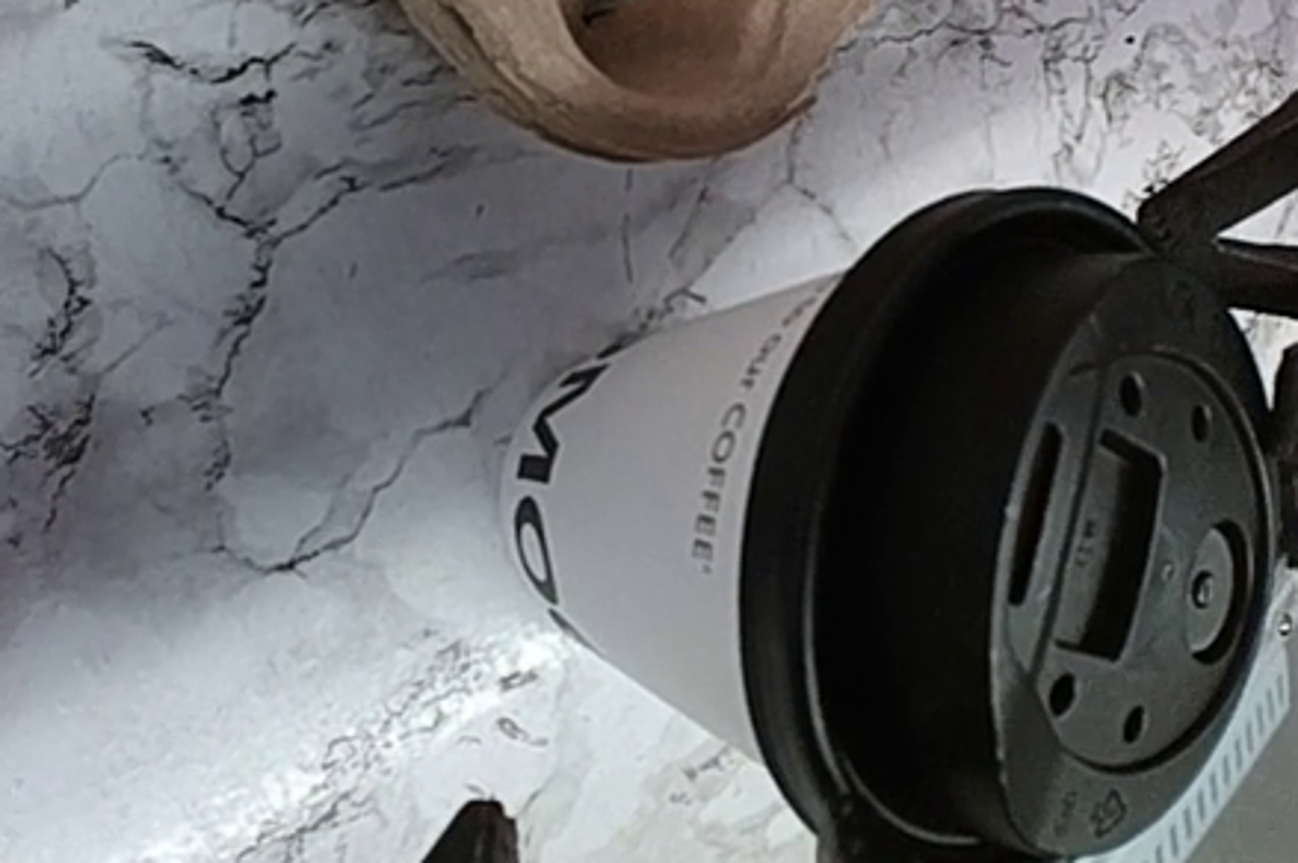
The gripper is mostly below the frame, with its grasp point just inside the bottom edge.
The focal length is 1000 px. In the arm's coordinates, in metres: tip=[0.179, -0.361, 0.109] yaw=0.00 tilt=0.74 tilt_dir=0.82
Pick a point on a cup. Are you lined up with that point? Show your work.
Cup: at (714, 492)
Where the gripper would land if it went straight down: (388, 644)
Gap right in the picture ≈ 0.015 m
Gap up in the picture ≈ 0.034 m
Picture right, in the arm's axes = (cos(yaw), sin(yaw)) = (cos(0.00), sin(0.00)) = (1.000, 0.000)
Picture up, in the arm's axes = (-sin(yaw), cos(yaw)) = (0.000, 1.000)
Move = gap right × picture right + gap up × picture up = 0.015 × (1.000, 0.000) + 0.034 × (0.000, 1.000) = (0.015, 0.034) m
Goal = tip + move = (0.179, -0.361) + (0.015, 0.034) = (0.194, -0.327) m
Length of the move = √(0.015² + 0.034²) = 0.037 m
Lined up (within 0.02 m)? 0.037 ≥ 0.02, so no
